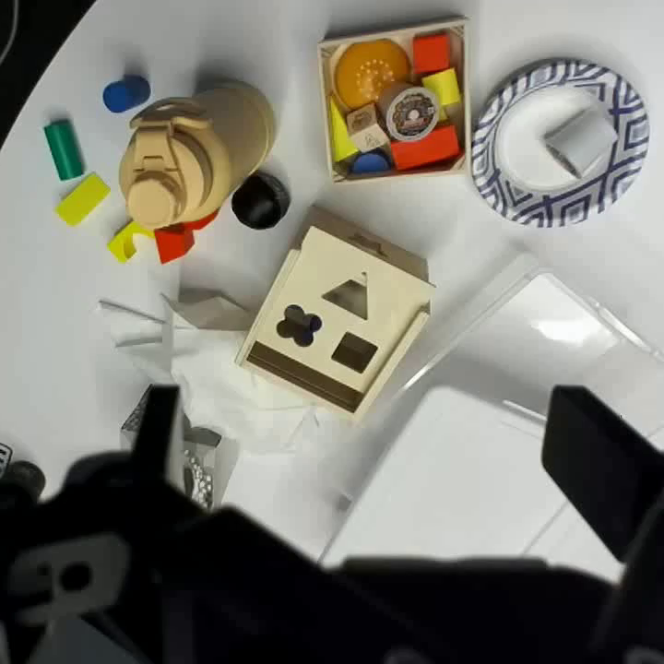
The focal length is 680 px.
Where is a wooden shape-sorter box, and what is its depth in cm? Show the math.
Position in the image: (345, 310)
Endpoints: (274, 283), (406, 349)
Size in pixels = sqrt((406 - 274)^2 + (349 - 283)^2) = 148 px
Physical size ≈ 14.0 cm
Depth = focal length * physical size / size in pixels = 680 * 14.0 / 148 = 64.3 cm
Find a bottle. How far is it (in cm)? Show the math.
Position in the image: (202, 139)
Endpoints: (182, 98), (213, 212)
Size in pixels = sqrt((213 - 182)^2 + (212 - 98)^2) = 118 px
Physical size ≈ 9.3 cm
Depth = focal length * physical size / size in pixels = 680 * 9.3 / 118 = 53.6 cm
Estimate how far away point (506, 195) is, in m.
0.668
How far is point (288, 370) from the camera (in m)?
0.679
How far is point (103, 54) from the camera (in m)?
0.719
